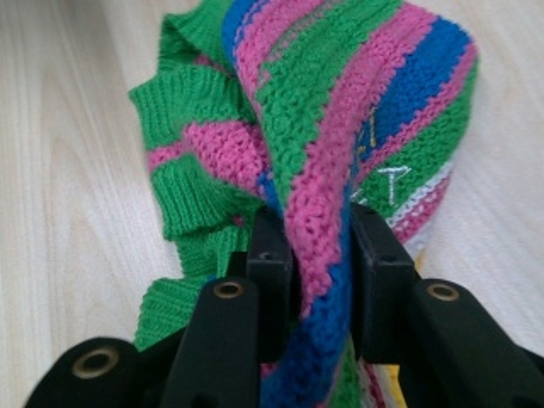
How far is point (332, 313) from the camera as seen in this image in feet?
0.24

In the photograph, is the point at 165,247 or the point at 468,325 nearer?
the point at 468,325

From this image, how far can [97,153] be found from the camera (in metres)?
0.17

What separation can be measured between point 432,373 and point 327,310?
0.02 metres

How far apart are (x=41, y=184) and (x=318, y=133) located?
0.14m

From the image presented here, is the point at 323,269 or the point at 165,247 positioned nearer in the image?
the point at 323,269

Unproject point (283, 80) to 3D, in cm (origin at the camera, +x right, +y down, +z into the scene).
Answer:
(0.3, -3.0, 9.1)

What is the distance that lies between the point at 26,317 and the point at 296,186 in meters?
0.13

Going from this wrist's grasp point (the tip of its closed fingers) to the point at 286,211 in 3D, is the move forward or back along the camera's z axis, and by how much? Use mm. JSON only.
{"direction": "back", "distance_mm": 30}

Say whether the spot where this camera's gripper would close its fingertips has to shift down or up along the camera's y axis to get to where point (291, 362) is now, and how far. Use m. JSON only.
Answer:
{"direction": "down", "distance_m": 0.027}

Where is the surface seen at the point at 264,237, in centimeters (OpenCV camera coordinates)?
(-0.2, 0.7, 8.2)

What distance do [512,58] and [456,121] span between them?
2.99 inches

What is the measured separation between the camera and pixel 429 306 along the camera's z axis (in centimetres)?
6.2

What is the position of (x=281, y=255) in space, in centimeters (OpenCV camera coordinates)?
(0.2, 1.0, 7.5)

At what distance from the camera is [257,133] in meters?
0.10

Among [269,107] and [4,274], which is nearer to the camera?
[269,107]

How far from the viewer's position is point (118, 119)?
0.558ft

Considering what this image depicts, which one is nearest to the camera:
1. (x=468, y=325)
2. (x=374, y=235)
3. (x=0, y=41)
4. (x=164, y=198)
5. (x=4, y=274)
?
(x=468, y=325)

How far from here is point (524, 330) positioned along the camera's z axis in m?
0.12

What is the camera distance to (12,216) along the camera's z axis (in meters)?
0.16

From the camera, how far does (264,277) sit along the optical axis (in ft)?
0.24

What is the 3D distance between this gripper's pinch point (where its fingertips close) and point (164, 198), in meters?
0.05

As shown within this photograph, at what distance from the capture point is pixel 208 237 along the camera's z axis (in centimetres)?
12.3

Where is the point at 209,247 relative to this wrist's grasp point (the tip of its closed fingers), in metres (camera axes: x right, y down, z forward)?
(-0.030, 0.007, 0.007)

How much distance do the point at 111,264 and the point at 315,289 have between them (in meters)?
0.10

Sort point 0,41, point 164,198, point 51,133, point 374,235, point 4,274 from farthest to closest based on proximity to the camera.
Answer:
point 0,41
point 51,133
point 4,274
point 164,198
point 374,235

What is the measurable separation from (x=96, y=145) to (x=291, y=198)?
0.12 m
